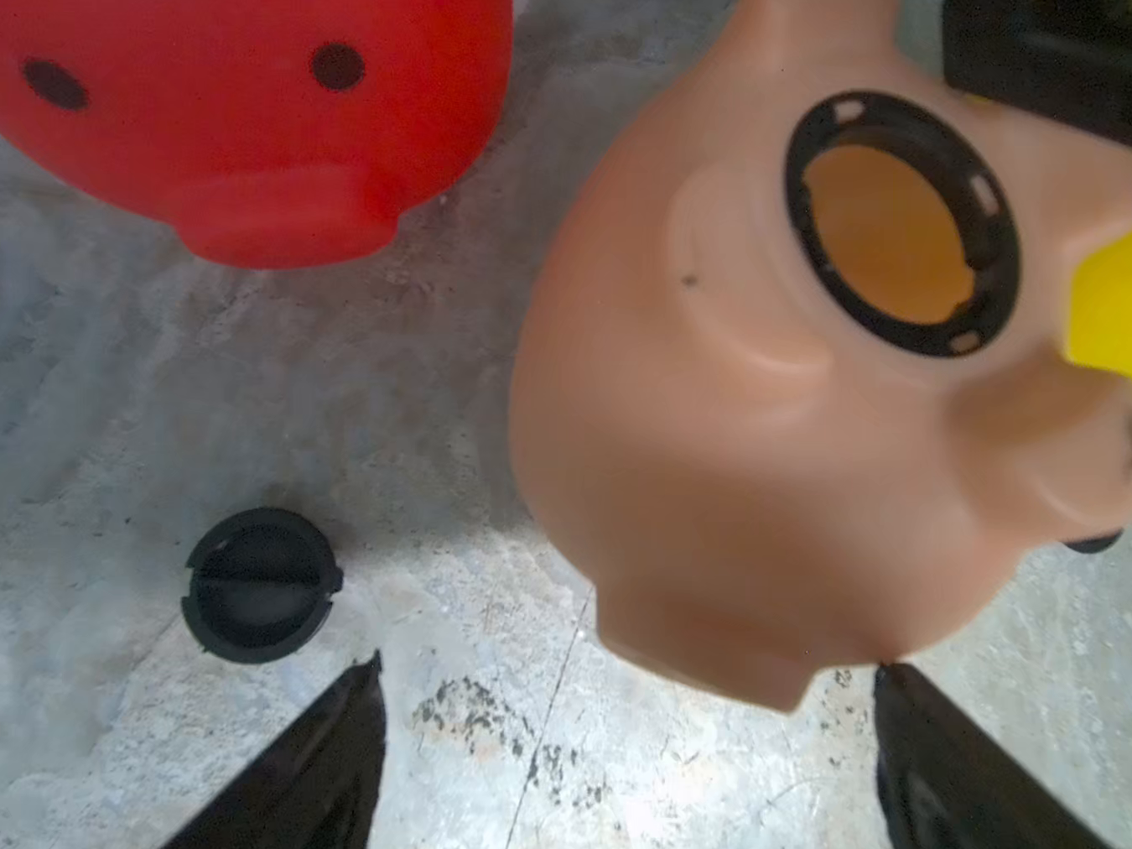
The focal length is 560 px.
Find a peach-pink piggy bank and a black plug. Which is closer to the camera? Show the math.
Peach-pink piggy bank: at (792, 418), depth ≈ 7.5 cm
Black plug: at (261, 582), depth ≈ 14.4 cm
Comparison: 7.5 < 14.4
Answer: peach-pink piggy bank
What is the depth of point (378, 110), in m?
0.093
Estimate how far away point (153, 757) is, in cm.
14.1
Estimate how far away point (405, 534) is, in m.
0.157
